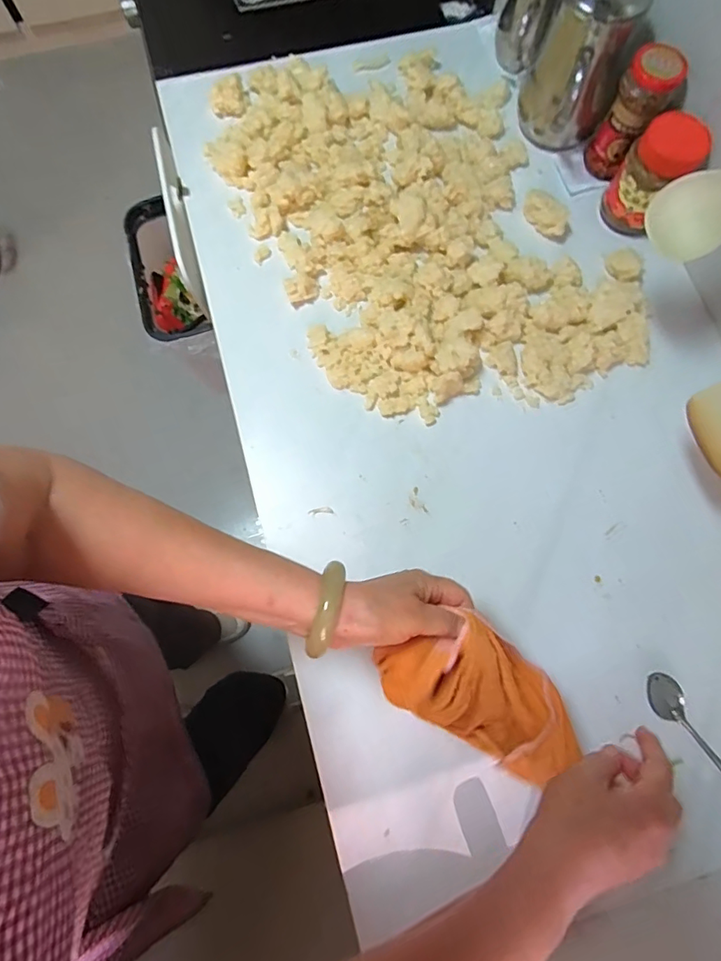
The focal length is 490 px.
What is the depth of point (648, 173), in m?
0.561
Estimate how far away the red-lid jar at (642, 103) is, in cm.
60.5
